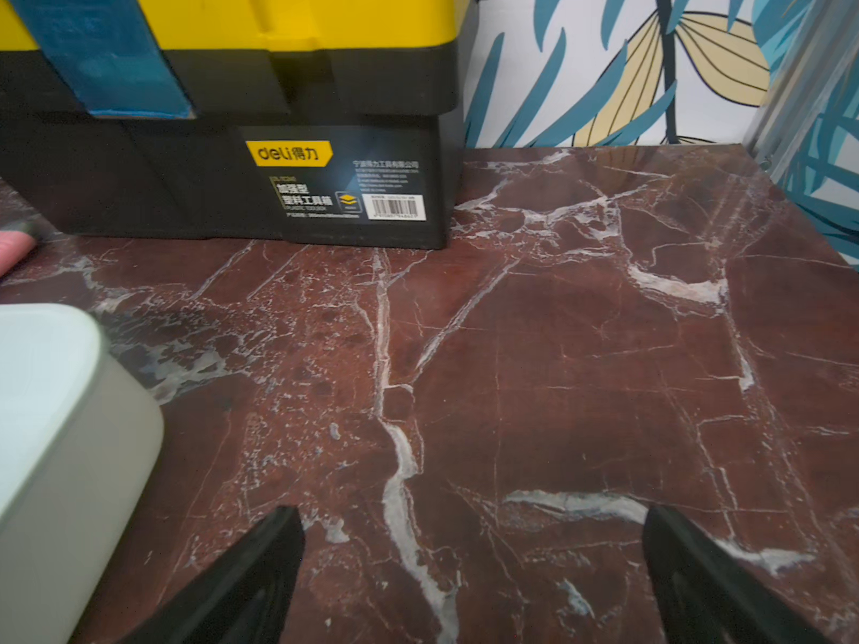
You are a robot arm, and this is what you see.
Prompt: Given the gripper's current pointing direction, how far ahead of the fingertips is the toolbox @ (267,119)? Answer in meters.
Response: 0.174 meters in the pointing direction.

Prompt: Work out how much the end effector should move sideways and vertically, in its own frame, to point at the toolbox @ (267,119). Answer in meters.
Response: Go 0.121 meters left and 0.090 meters up.

